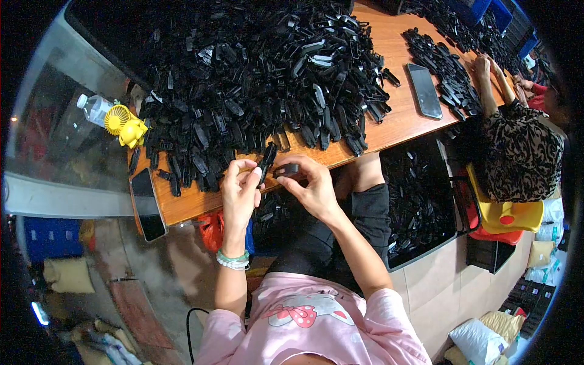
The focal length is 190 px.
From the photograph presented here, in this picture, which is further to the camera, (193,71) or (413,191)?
(413,191)

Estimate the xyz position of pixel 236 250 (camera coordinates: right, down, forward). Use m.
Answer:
(-0.089, 0.116, 0.289)

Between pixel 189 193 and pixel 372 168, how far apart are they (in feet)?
1.492

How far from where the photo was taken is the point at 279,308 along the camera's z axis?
276 mm

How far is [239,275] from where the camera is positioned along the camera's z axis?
0.998ft

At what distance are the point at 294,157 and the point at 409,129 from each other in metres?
0.276

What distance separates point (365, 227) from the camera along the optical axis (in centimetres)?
41.5

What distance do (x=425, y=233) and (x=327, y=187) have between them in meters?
0.665

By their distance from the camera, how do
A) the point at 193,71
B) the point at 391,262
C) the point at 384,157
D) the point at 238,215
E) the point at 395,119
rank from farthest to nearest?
the point at 384,157, the point at 391,262, the point at 395,119, the point at 193,71, the point at 238,215

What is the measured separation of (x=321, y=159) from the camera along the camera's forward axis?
345 mm

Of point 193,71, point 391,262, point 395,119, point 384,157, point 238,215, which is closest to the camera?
point 238,215

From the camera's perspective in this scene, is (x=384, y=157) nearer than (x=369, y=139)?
No

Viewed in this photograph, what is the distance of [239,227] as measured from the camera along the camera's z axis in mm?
277

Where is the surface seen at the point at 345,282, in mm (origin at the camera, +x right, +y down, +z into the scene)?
(141, 254, 406)

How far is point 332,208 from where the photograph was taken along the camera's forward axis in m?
0.281

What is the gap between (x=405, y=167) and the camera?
698mm

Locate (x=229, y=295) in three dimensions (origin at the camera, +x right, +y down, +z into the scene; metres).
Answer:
(-0.112, 0.216, 0.293)

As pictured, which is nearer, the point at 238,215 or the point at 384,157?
the point at 238,215

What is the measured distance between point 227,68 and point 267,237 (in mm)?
549

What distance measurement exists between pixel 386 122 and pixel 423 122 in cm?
11.1

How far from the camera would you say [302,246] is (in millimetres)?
534

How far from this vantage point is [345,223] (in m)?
0.292

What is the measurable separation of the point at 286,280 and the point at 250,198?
0.246 m
